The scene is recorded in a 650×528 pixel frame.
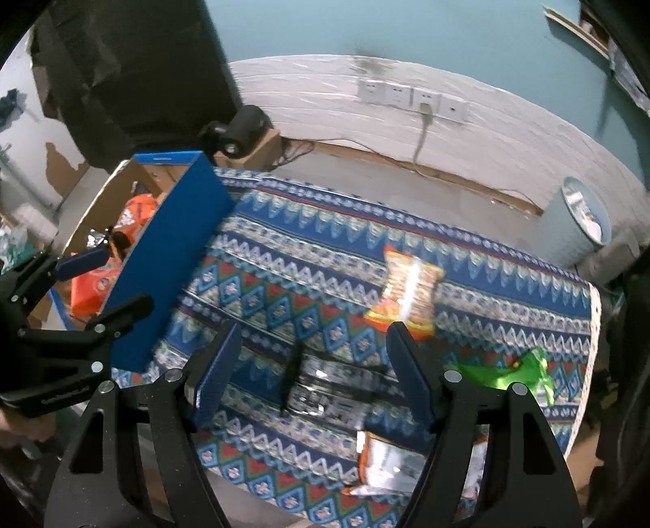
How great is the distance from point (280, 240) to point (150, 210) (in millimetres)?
202

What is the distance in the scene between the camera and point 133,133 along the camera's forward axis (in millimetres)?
529

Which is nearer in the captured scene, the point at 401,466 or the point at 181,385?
the point at 181,385

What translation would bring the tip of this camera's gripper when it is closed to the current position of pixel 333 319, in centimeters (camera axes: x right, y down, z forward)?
(2.1, 2.9, 15.9)

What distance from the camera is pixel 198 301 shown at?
297 millimetres

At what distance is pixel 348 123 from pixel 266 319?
76.9cm

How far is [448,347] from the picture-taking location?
0.828 feet

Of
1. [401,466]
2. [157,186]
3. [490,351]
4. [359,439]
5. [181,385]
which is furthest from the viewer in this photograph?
[157,186]

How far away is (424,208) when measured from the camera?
76.3cm

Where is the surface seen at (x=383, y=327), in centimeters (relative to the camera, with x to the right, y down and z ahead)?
(7.6, 7.0, 26.3)

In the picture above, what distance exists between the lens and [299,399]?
0.748ft

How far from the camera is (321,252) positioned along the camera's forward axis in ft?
1.053

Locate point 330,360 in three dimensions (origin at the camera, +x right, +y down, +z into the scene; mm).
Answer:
(16, 101, 248)

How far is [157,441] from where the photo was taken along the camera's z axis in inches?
1.71

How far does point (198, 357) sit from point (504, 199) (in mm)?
1007

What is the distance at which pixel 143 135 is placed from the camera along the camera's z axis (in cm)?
56.5

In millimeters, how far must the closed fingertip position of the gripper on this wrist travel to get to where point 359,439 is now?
160

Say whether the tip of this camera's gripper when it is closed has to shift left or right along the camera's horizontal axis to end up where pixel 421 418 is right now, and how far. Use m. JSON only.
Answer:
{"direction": "right", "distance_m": 0.034}

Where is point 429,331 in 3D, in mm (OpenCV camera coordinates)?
(126, 75, 248)

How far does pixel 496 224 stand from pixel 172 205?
35.61 inches

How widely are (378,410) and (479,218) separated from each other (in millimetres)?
750

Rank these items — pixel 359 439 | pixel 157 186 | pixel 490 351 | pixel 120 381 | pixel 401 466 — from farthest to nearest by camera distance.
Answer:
pixel 157 186
pixel 120 381
pixel 490 351
pixel 359 439
pixel 401 466

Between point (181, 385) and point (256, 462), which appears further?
point (256, 462)

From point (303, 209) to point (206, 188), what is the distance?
5.49 inches

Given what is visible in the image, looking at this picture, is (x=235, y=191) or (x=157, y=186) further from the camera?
(x=157, y=186)

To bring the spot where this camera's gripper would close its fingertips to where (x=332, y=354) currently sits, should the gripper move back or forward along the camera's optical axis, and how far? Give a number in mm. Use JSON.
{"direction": "forward", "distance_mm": 142}

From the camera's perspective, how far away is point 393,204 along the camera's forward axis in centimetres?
79.0
